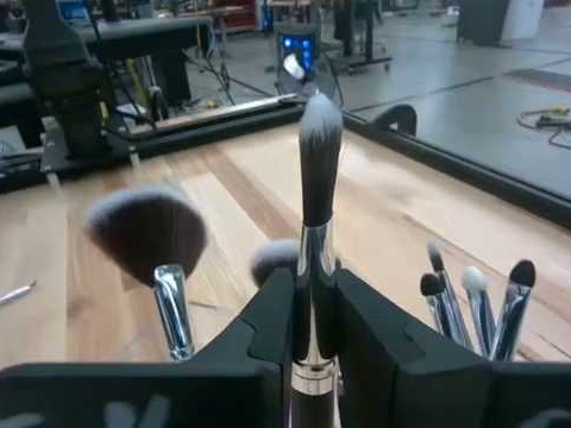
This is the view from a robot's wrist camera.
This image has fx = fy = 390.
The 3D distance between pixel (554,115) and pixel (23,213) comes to 344.5cm.
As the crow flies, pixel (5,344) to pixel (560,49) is 573.4cm.
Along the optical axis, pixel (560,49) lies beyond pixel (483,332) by 435.8cm.
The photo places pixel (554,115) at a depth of 289.6cm.
